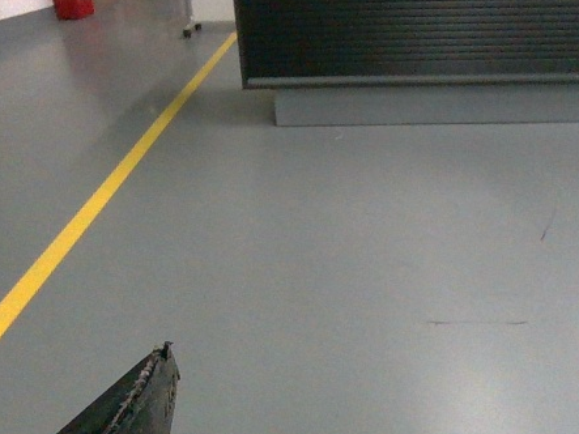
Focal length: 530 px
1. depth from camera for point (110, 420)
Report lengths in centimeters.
I'd estimate 8.0cm.
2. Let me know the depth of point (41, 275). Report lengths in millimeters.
1136mm, roughly.
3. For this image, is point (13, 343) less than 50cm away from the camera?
no
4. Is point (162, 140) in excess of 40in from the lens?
yes
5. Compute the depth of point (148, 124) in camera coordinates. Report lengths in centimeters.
It's roughly 193.8cm from the lens.
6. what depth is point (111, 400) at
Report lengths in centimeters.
Looks like 8.6cm.
